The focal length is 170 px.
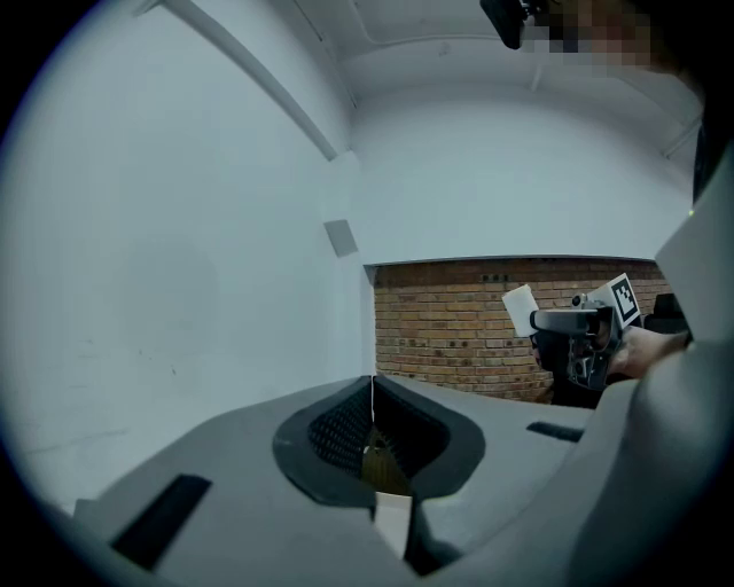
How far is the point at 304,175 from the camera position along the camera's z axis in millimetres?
771

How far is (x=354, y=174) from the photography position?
996mm

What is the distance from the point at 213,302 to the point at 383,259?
2.840 ft

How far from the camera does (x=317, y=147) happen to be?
2.788 ft

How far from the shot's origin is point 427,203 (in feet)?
3.150

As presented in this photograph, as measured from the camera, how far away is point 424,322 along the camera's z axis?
108.7 centimetres

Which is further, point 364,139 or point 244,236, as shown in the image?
point 364,139

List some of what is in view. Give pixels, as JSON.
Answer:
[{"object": "roll", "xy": [520, 307]}]

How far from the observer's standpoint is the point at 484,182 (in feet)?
2.753

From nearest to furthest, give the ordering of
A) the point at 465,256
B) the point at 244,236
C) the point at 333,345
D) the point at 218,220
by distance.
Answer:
the point at 218,220 < the point at 244,236 < the point at 465,256 < the point at 333,345

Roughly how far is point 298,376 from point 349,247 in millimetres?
759

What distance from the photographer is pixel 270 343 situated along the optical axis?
1.920ft

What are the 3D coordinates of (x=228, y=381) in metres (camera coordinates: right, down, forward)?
(-0.427, 0.273, 0.410)

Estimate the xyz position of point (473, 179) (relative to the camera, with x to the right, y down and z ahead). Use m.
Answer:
(0.647, -0.699, 0.863)

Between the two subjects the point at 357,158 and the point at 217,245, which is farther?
the point at 357,158

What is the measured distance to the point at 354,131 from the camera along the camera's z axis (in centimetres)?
116.5

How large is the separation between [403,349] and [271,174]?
1209 millimetres

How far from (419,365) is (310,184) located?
1.287 m
